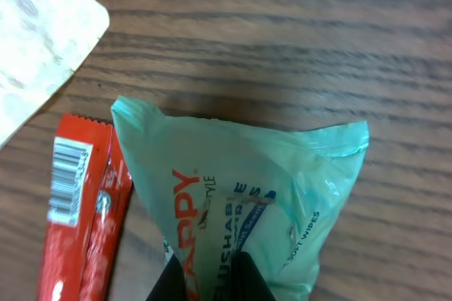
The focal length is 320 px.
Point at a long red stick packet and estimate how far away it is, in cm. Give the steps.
Position in the image: (91, 180)
Edges: (49, 221), (120, 229)
Apparent size = sqrt((120 - 49)^2 + (229 - 221)^2) = 71 px
Real size ≈ 2.7 cm
Distance = focal length * real size / apparent size = 320 * 2.7 / 71 = 12.2 cm
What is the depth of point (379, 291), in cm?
11.9
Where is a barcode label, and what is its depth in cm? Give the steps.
Position in the image: (72, 151)
Edges: (58, 223), (74, 140)
Apparent size = sqrt((74 - 58)^2 + (223 - 140)^2) = 85 px
Real size ≈ 3.3 cm
Distance = focal length * real size / apparent size = 320 * 3.3 / 85 = 12.4 cm
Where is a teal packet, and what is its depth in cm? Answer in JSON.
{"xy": [244, 185], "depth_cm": 10.4}
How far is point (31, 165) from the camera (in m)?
0.13
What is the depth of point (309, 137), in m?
0.12
